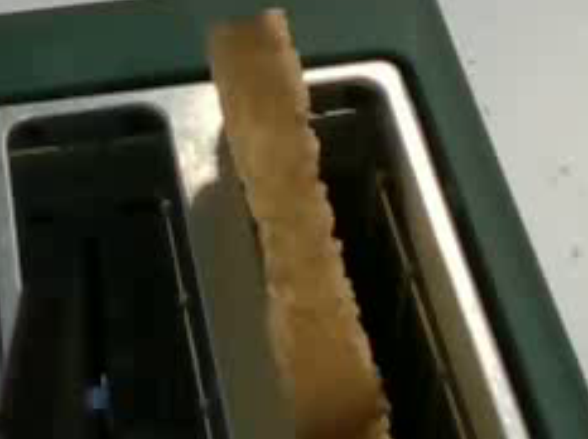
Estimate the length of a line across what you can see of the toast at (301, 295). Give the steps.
True size ≈ 1.4 cm
Endpoints: (266, 305), (349, 283)
Apparent size = √((349 - 266)² + (305 - 283)²) = 86 px
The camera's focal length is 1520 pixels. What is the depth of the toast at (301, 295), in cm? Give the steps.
Depth = focal length × true size / apparent size = 1520 × 1.4 / 86 = 24.7 cm
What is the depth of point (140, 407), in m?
0.38
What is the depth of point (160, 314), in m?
0.38
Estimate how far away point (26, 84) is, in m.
0.34
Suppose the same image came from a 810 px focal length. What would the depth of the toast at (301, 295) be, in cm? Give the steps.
Depth = focal length × true size / apparent size = 810 × 1.4 / 86 = 13.2 cm
